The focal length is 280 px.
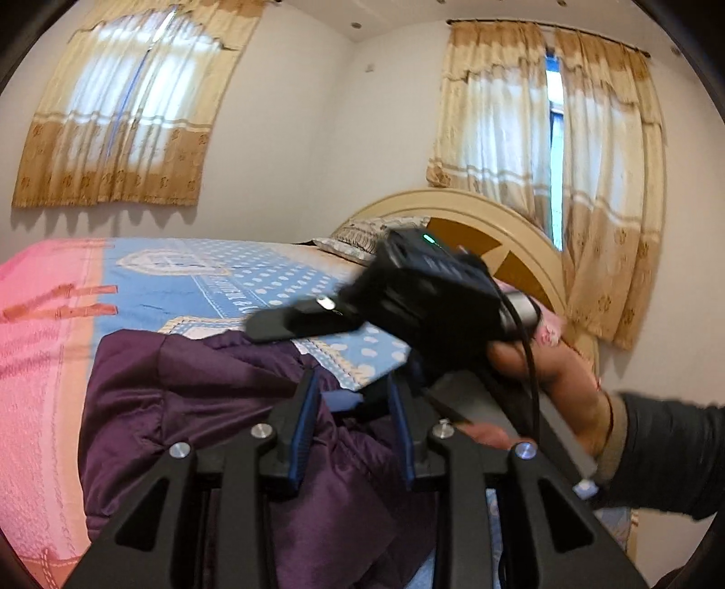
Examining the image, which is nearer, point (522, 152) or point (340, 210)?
point (522, 152)

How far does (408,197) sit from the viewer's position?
1518mm

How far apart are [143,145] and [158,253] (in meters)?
1.161

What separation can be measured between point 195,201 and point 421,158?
151.6cm

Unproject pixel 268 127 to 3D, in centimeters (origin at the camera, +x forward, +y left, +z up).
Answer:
(173.8, 66.1, 140.6)

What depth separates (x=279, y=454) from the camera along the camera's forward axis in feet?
0.236

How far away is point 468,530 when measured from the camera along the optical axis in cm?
4.3

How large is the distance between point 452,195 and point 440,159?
0.245 metres

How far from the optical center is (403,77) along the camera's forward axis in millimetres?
1465

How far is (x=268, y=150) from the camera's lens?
1.842 meters

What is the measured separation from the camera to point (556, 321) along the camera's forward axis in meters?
0.808

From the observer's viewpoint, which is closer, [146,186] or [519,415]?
[519,415]

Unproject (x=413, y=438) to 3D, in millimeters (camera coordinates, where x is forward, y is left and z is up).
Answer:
(77, -18, -40)

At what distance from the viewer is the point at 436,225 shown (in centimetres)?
140.9

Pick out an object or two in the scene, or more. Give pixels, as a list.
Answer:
- puffy dark purple jacket (204,408)

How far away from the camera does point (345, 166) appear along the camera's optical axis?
187.3cm

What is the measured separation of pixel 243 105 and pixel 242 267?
1.605m

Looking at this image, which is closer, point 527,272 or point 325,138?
point 527,272
